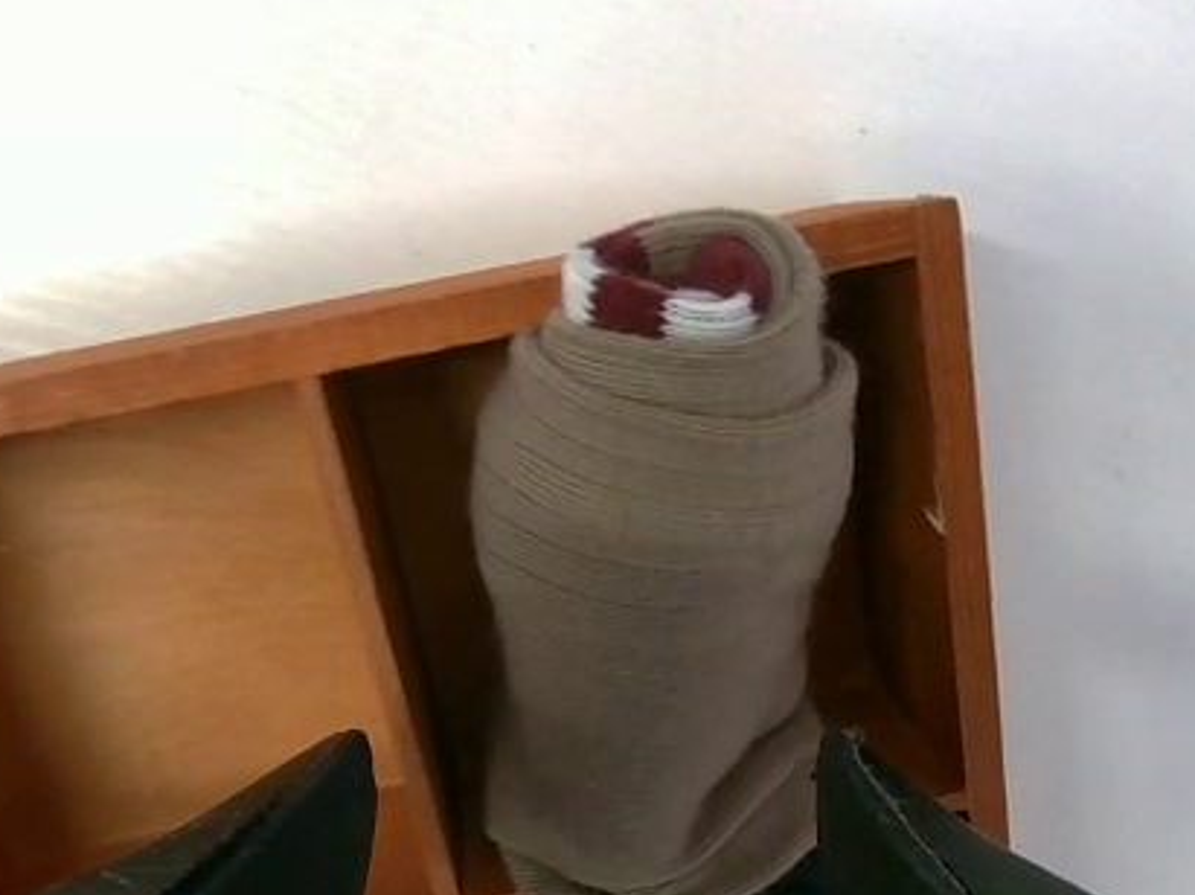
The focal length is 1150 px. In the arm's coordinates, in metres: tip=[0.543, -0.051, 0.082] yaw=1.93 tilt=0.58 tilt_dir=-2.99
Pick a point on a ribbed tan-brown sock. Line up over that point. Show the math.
Ribbed tan-brown sock: pixel (661, 478)
Where the gripper would land: (581, 715)
Gap right in the image ~ 0.010 m
Gap up in the image ~ 0.036 m
Image right, in the arm's axes = (cos(yaw), sin(yaw)) = (cos(1.93), sin(1.93)) = (-0.352, 0.936)
Image up, in the arm's axes = (-sin(yaw), cos(yaw)) = (-0.936, -0.352)
Move = gap right * image right + gap up * image up = 0.010 * (-0.352, 0.936) + 0.036 * (-0.936, -0.352) = (-0.037, -0.003) m
Goal = tip + move = (0.543, -0.051) + (-0.037, -0.003) = (0.506, -0.054) m
Length of the move = sqrt((-0.037)**2 + (-0.003)**2) = 0.037 m
Lined up before moving (within 0.02 m)? 0.037 >= 0.02, so no
